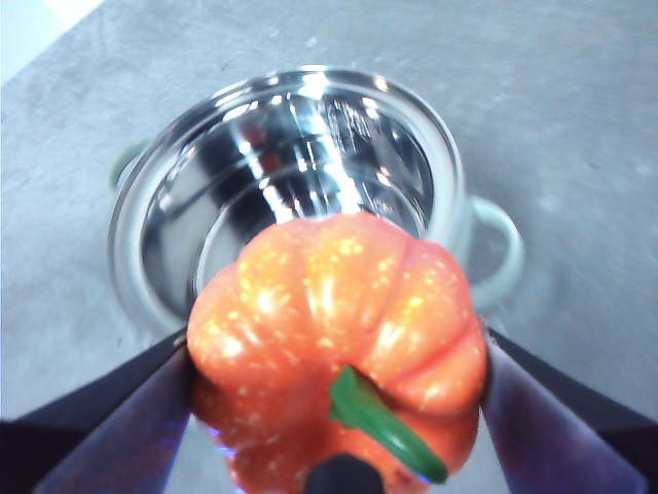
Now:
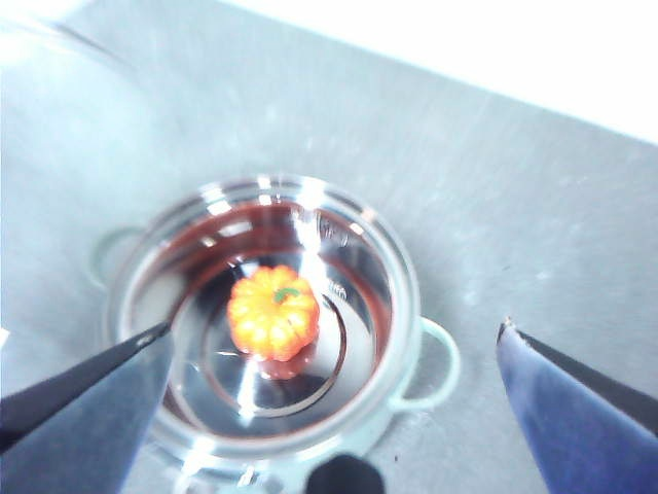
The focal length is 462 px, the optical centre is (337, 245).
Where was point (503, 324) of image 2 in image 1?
[593, 230]
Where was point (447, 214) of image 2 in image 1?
[516, 115]
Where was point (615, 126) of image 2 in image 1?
out of view
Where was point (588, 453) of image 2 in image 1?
on the gripper
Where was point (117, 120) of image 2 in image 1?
[159, 69]
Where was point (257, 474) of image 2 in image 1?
hidden
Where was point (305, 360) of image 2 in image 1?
hidden
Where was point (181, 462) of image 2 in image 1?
hidden
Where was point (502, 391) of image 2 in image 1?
[594, 305]
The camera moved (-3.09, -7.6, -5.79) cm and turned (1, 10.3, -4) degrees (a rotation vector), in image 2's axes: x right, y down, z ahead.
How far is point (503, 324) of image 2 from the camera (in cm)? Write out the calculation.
Same point in image 1: (593, 230)
Lens distortion: small
Without the rotation = (593, 230) rotated by (-1, -10.3, 4) degrees = (493, 253)
Parallax in y = 253 - 324 = -71 px
Pixels from centre = 253 - 245 = 8 px
Depth = (focal length * move down - pixels from centre * move ahead) / parallax = (462 * (-7.6) - 8 * (-5.79)) / (-71) = (-3511.2 - (-46.32)) / (-71) = -3464.88 / (-71) = 48.8 cm
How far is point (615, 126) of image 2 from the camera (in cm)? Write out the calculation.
Same point in image 1: out of view, so can't triangulate
Depth by eye ~ 64.1 cm
